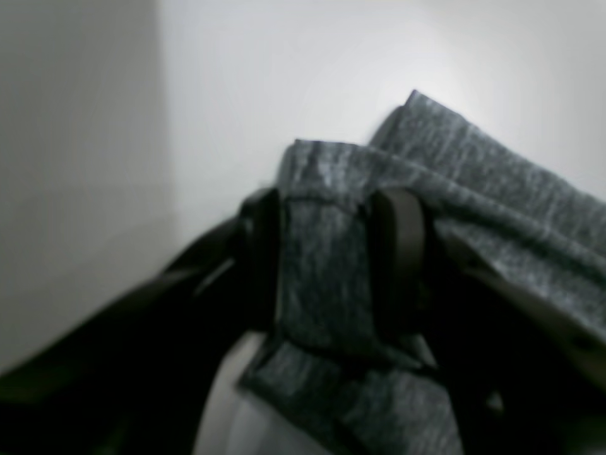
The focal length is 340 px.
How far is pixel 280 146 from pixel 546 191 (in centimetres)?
9.9

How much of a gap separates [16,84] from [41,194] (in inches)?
1.53

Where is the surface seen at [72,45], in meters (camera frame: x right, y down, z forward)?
(-0.080, -0.064, 0.126)

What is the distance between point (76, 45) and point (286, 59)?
7.3 cm

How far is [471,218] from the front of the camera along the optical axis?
0.12 metres

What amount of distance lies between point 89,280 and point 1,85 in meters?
0.07

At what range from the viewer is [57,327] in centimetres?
12.1

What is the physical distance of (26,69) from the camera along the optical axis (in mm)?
125

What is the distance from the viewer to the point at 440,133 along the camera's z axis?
4.58 inches

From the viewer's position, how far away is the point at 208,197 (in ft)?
0.42

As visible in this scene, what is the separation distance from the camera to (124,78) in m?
0.13

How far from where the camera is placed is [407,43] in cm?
13.8

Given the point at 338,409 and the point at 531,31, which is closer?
the point at 338,409

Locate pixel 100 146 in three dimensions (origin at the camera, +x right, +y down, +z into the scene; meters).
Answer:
(-0.070, -0.028, 0.125)

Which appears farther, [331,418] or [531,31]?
[531,31]

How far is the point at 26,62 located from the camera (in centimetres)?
12.5

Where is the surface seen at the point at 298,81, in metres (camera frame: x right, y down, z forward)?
(-0.001, -0.056, 0.133)

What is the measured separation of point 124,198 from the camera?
0.12 metres

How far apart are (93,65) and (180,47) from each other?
3.0cm

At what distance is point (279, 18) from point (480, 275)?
119 millimetres
